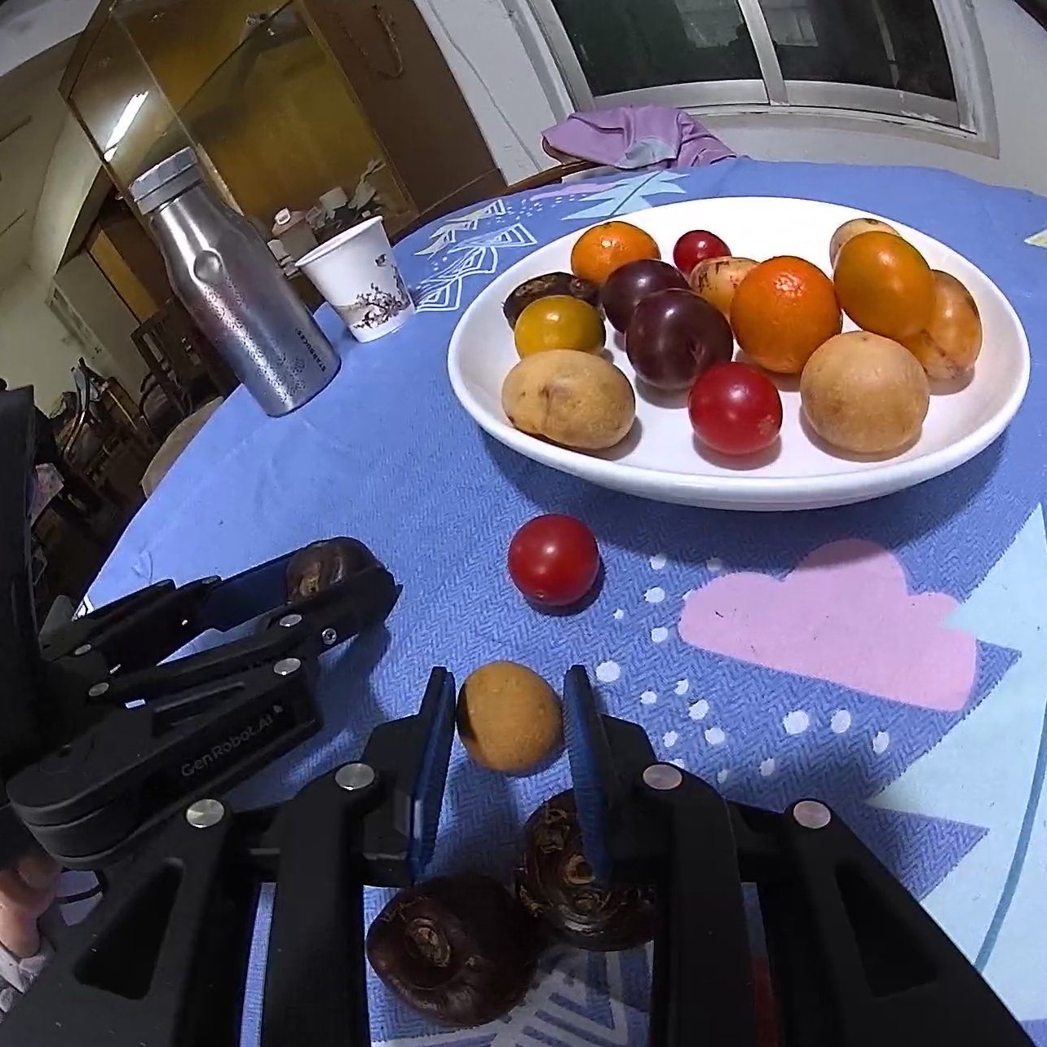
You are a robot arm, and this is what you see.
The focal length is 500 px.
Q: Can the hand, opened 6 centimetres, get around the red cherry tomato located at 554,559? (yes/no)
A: yes
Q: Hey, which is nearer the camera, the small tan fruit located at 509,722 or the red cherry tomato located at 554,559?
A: the small tan fruit
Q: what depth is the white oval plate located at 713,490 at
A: 11.2 centimetres
